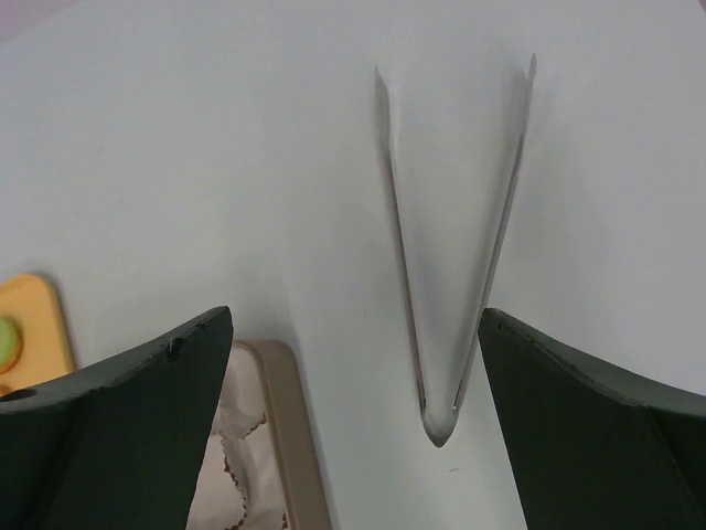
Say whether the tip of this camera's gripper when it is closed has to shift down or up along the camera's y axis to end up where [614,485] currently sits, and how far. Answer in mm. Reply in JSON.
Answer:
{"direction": "down", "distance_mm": 20}

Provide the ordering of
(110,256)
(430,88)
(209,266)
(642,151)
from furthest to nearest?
(110,256) → (209,266) → (430,88) → (642,151)

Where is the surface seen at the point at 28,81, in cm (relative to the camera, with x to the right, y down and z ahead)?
(-34.6, -19.5, 44.7)

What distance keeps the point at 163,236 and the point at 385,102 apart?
0.220 m

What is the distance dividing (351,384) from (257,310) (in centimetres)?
9.4

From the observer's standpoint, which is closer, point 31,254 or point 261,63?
point 261,63

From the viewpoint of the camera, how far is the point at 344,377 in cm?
31.7

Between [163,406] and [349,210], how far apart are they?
0.819ft

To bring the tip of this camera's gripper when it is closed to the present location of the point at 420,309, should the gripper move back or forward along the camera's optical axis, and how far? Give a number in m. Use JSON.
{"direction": "forward", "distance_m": 0.160}

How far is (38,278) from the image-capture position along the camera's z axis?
1.283 ft

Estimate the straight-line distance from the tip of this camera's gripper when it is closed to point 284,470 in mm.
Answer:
167

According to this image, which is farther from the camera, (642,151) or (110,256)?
(110,256)

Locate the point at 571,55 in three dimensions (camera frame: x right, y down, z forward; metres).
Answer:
(0.155, -0.153, 0.309)

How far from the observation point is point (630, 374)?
8.7 centimetres

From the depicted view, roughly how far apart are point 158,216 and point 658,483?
0.392 m

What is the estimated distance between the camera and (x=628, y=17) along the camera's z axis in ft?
0.996

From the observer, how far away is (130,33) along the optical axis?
0.421 metres

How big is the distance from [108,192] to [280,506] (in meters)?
0.311

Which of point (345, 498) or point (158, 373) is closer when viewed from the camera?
point (158, 373)

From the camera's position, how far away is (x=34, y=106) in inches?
17.30

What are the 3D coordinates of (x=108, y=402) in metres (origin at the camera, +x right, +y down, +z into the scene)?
(-0.046, 0.025, 0.078)

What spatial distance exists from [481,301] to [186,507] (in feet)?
0.752

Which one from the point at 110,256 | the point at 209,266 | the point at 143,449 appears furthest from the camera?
the point at 110,256

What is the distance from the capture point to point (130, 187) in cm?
39.1

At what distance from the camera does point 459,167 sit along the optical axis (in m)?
0.317

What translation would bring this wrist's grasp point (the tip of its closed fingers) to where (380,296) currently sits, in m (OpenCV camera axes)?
(0.017, 0.004, 0.169)

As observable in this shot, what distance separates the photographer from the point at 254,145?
364mm
